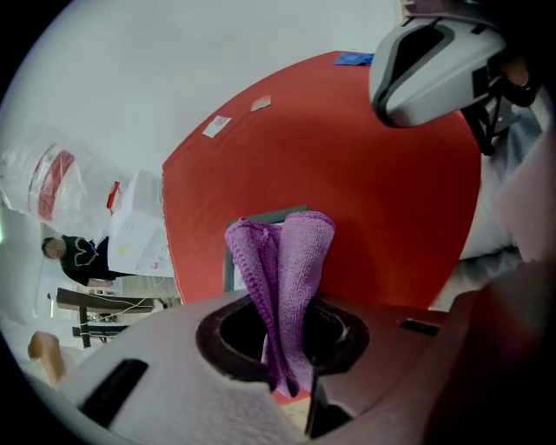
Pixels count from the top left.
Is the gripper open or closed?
The gripper is closed on the item it is holding.
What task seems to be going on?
A gripper seems to be picking up or moving a purple cloth over a red table.
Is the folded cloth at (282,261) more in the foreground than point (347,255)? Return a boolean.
True
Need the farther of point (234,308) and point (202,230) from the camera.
point (202,230)
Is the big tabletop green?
No, the big tabletop is red.
